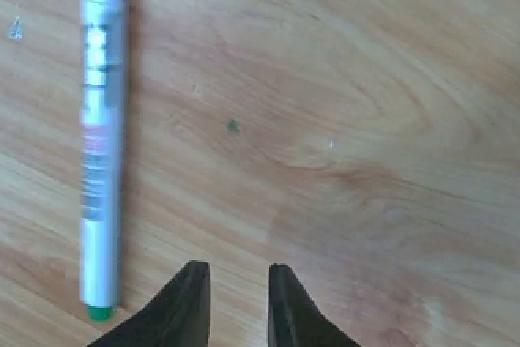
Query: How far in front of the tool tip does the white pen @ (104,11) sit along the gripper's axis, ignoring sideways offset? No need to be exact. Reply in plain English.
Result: Measured along the approach axis, the fingertips are short of the white pen @ (104,11) by 2 in.
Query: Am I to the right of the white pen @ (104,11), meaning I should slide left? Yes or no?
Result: Yes.
